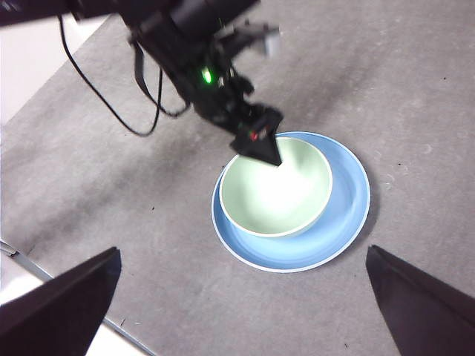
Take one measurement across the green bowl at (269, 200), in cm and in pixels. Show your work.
Actual span ≈ 13.5 cm
Edge pixels: (225, 213), (330, 166)
Span in the image = √((330 - 225)² + (213 - 166)²) = 115 px
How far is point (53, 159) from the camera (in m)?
0.623
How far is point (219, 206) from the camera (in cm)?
44.8
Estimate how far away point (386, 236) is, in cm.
38.4
